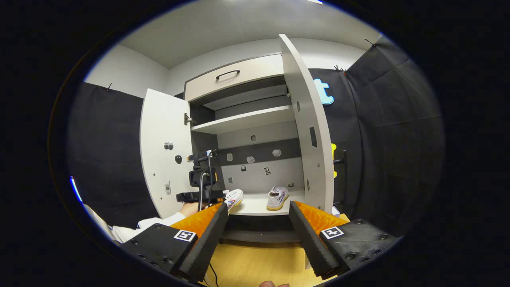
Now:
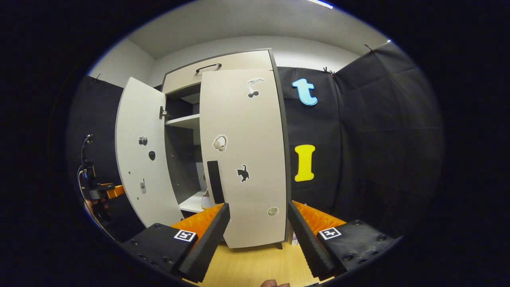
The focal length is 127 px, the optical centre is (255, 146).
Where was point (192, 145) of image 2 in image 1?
[217, 149]
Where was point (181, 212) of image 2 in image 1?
hidden
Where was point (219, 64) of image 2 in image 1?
[237, 70]
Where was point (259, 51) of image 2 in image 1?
[273, 55]
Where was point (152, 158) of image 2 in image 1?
[178, 162]
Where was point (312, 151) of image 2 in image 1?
[334, 149]
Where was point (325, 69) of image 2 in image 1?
[336, 67]
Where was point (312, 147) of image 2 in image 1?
[334, 146]
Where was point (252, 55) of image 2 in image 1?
[267, 59]
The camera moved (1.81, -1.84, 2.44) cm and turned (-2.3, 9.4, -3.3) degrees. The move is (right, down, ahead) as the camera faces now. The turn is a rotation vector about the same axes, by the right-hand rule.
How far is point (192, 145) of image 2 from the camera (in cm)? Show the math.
Match in image 1: (217, 149)
Lens distortion: too large to triangulate
Estimated depth ≈ 71.2 cm
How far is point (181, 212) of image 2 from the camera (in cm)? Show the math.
Match in image 1: hidden, so can't triangulate
Estimated depth ≈ 47.1 cm
